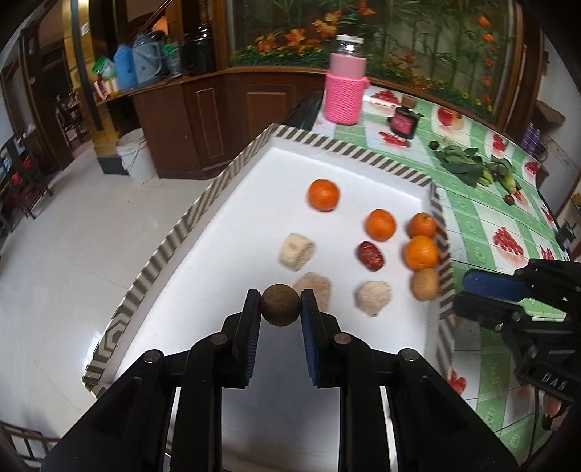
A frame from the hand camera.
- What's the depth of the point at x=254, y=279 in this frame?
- 17.4 centimeters or so.
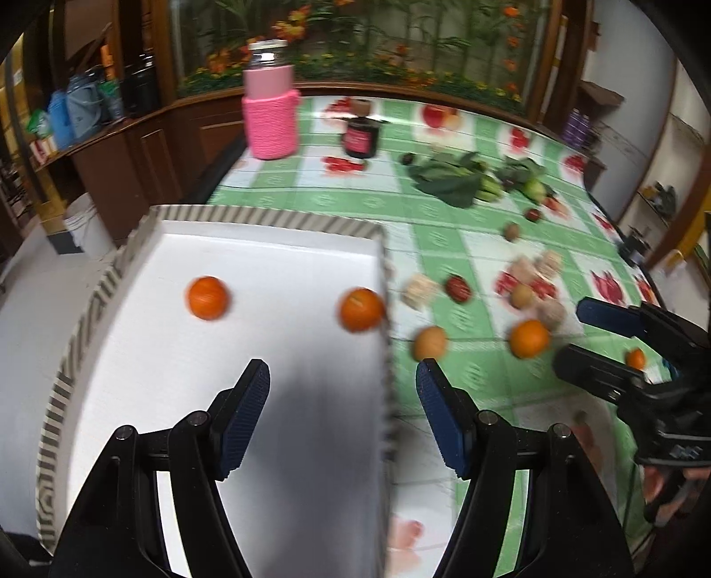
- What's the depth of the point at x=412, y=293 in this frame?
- 20.6 centimeters or so.
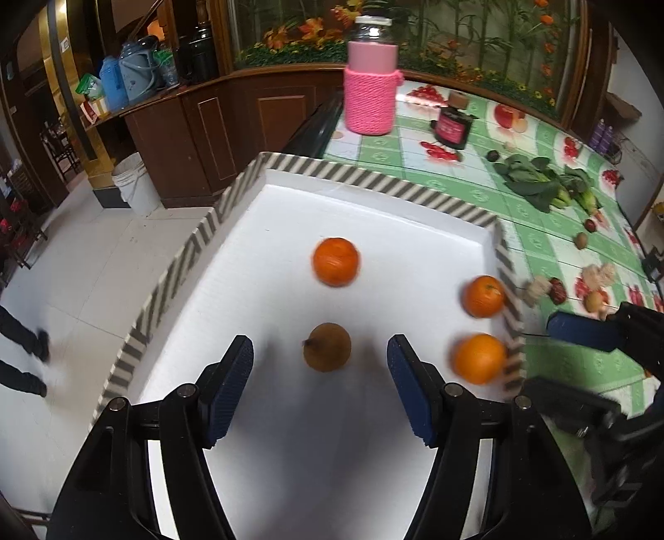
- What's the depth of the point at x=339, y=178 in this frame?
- 21.0 centimeters or so.
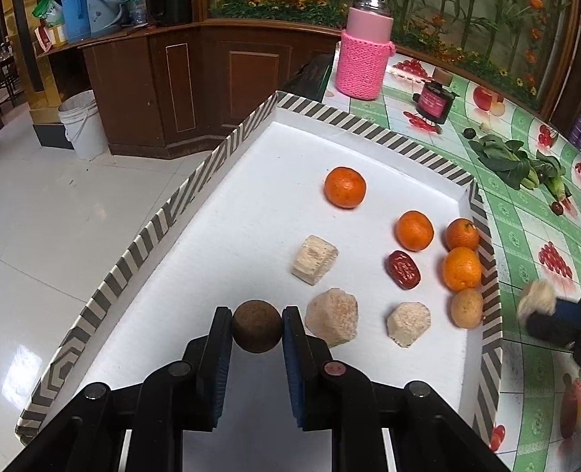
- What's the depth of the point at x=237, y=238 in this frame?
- 18.2 centimeters or so.
